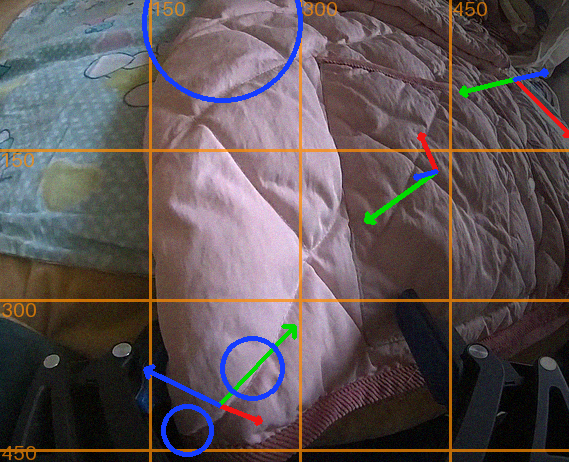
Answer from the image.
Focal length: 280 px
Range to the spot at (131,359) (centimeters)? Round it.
7
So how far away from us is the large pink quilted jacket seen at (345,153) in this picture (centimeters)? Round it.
12
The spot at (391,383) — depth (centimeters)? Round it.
10
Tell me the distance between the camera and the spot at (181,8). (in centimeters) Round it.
20
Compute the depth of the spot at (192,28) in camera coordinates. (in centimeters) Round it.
14
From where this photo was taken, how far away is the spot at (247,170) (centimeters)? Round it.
9
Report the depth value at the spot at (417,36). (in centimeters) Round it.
25
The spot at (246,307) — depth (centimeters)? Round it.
7
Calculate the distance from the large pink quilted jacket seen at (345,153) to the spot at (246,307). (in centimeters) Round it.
8
